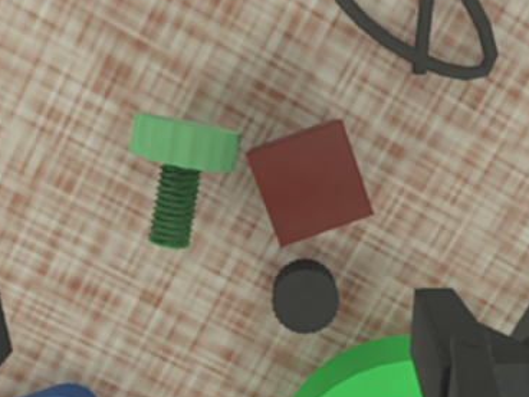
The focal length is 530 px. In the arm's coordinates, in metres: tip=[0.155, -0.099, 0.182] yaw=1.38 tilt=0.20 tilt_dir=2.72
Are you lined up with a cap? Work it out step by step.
Cap: pixel (305, 297)
Where the gripper would land: (241, 232)
Error right in the picture ≈ 0.026 m
Error up in the picture ≈ -0.023 m
Picture right, in the arm's axes = (cos(yaw), sin(yaw)) = (cos(1.38), sin(1.38)) = (0.190, 0.982)
Picture up, in the arm's axes = (-sin(yaw), cos(yaw)) = (-0.982, 0.190)
Move = error right * picture right + error up * picture up = 0.026 * (0.190, 0.982) + (-0.023) * (-0.982, 0.190) = (0.028, 0.021) m
New position = tip + move = (0.155, -0.099) + (0.028, 0.021) = (0.183, -0.078) m
Length of the move = sqrt(0.028^2 + 0.021^2) = 0.035 m
Lined up (within 0.02 m)? 0.035 >= 0.02, so no
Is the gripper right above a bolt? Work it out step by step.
Bolt: pixel (178, 180)
Where the gripper would land: (241, 232)
Error right in the picture ≈ -0.019 m
Error up in the picture ≈ 0.025 m
Picture right, in the arm's axes = (cos(yaw), sin(yaw)) = (cos(1.38), sin(1.38)) = (0.190, 0.982)
Picture up, in the arm's axes = (-sin(yaw), cos(yaw)) = (-0.982, 0.190)
Move = error right * picture right + error up * picture up = -0.019 * (0.190, 0.982) + 0.025 * (-0.982, 0.190) = (-0.028, -0.014) m
New position = tip + move = (0.155, -0.099) + (-0.028, -0.014) = (0.127, -0.113) m
Length of the move = sqrt((-0.028)^2 + (-0.014)^2) = 0.031 m
Lined up (within 0.02 m)? 0.031 >= 0.02, so no
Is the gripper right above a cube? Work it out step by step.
Cube: pixel (309, 181)
Where the gripper would land: (241, 232)
Error right in the picture ≈ 0.027 m
Error up in the picture ≈ 0.026 m
Picture right, in the arm's axes = (cos(yaw), sin(yaw)) = (cos(1.38), sin(1.38)) = (0.190, 0.982)
Picture up, in the arm's axes = (-sin(yaw), cos(yaw)) = (-0.982, 0.190)
Move = error right * picture right + error up * picture up = 0.027 * (0.190, 0.982) + 0.026 * (-0.982, 0.190) = (-0.020, 0.031) m
New position = tip + move = (0.155, -0.099) + (-0.020, 0.031) = (0.135, -0.068) m
Length of the move = sqrt((-0.020)^2 + 0.031^2) = 0.037 m
Lined up (within 0.02 m)? 0.037 >= 0.02, so no
